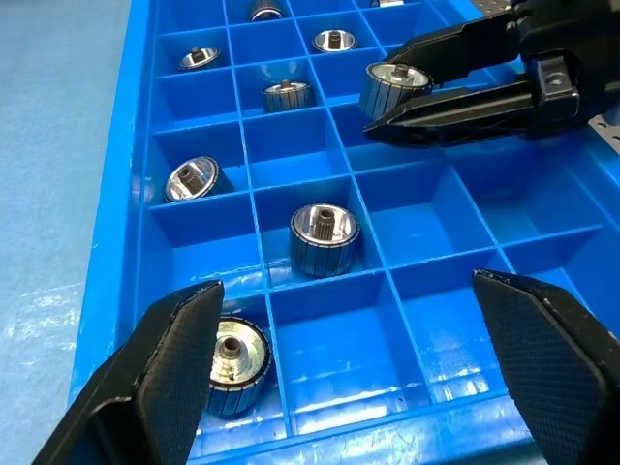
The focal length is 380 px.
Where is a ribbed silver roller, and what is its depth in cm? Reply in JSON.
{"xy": [324, 230], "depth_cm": 18.4}
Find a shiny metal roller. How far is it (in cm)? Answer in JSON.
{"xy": [390, 84], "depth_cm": 19.0}
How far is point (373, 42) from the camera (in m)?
0.270
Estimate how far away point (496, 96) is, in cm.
17.3
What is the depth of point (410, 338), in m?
0.147
